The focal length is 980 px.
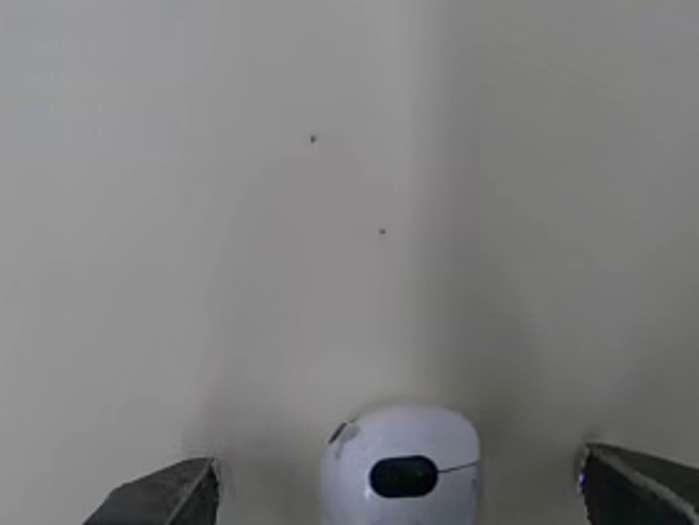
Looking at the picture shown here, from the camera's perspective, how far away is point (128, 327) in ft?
0.331

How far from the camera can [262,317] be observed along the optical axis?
100 mm

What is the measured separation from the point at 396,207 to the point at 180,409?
0.031 metres

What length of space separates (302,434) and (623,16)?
0.052 metres

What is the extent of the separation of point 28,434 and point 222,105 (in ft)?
0.135

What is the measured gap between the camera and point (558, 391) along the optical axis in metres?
0.101

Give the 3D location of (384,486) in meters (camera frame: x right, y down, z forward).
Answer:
(0.004, 0.023, 0.098)

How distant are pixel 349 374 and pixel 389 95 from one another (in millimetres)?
28

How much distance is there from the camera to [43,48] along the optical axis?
0.312ft

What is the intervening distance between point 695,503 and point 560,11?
46mm

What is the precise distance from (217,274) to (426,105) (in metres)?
0.027

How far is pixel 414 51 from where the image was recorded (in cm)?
9.5

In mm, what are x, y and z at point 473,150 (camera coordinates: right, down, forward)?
(12, -11, 96)

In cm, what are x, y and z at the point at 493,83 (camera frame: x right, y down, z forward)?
(1.4, -1.7, 9.5)

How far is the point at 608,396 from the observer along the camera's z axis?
0.331 feet

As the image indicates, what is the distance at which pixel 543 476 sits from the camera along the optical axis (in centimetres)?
10.2

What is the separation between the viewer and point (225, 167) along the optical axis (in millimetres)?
97

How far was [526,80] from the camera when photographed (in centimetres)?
9.5
